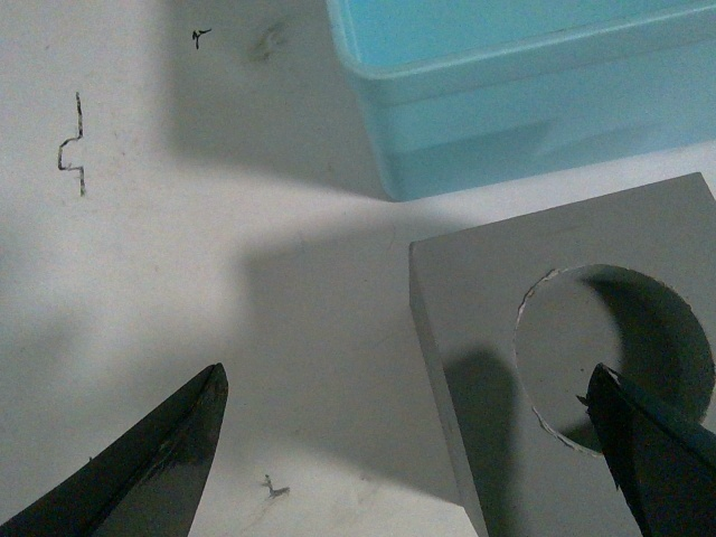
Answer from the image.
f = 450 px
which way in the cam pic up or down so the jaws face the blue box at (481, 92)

up

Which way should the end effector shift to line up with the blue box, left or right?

right

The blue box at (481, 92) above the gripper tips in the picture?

yes

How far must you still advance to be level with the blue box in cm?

7.3

